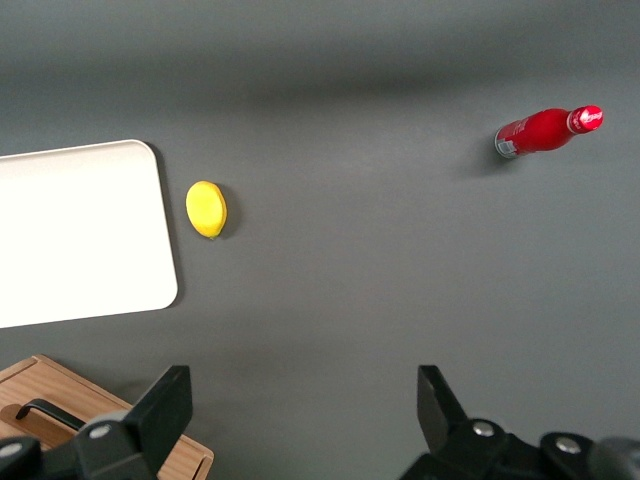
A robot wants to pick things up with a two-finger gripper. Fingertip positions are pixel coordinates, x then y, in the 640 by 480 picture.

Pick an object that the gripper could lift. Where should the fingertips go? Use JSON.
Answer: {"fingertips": [[184, 220], [237, 201]]}

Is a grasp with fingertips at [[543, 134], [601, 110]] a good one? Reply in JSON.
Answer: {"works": true}

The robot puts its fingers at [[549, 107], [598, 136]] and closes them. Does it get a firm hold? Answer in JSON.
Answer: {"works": true}

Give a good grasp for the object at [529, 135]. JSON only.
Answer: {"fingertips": [[564, 102], [572, 146]]}

